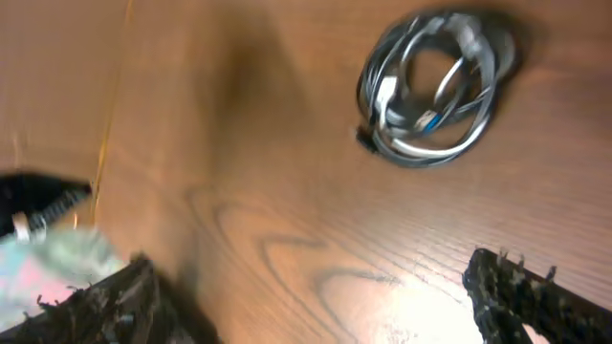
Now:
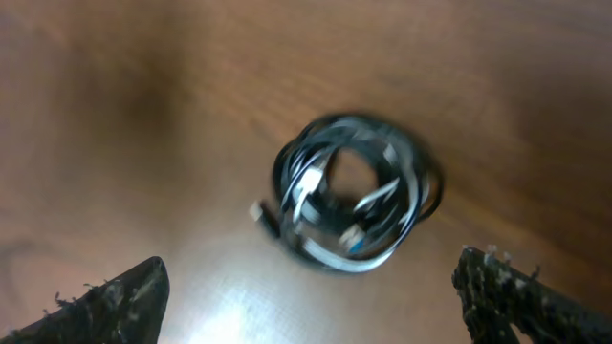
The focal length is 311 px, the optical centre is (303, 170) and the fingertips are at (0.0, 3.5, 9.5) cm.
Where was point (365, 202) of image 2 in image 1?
[441, 89]
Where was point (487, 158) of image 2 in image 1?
out of view
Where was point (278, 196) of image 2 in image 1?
[364, 113]
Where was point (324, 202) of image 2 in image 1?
[406, 104]
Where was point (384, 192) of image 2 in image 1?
[451, 74]
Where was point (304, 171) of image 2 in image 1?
[379, 83]
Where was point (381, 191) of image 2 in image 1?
[449, 75]
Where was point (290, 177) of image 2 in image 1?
[368, 92]
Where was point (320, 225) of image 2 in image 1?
[405, 124]
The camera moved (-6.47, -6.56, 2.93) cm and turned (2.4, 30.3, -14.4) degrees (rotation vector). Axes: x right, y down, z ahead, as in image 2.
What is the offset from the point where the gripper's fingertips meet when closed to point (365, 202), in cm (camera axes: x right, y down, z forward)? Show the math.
In image 1: (441, 89)
Lens distortion: small
Corrected for the turn = (441, 89) rotated by (-2.4, -30.3, 14.4) degrees = (282, 123)
Parallax in x = 282 - 365 = -83 px
Pixels from centre = 282 - 303 = -21 px
Depth = (focal length * move right - pixels from centre * move ahead) / parallax = (311 * (-6.47) - (-21) * 2.93) / (-83) = (-2012.17 - (-61.53)) / (-83) = -1950.64 / (-83) = 23.5 cm
Right of the camera = (x - centre x) * depth / focal length = (365 - 303) * 23.5 / 311 = 4.7 cm
Down from the camera = (y - centre y) * depth / focal length = (202 - 170) * 23.5 / 311 = 2.4 cm
From the fingertips = (right, down, depth) - fingertips = (4.7, 2.4, 23.5) - (0.0, 3.5, 9.5) = (4.7, -1.1, 14.0) cm
Between the fingers? no
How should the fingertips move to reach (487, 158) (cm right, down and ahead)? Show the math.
In image 1: out of view, so can't triangulate
Depth ~ 24.8 cm
Right of the camera = (x - centre x) * depth / focal length = (487 - 303) * 24.8 / 311 = 14.7 cm
Down from the camera = (y - centre y) * depth / focal length = (158 - 170) * 24.8 / 311 = -1.0 cm
From the fingertips = (right, down, depth) - fingertips = (14.7, -1.0, 24.8) - (0.0, 3.5, 9.5) = (14.7, -4.5, 15.3) cm
Between the fingers? no
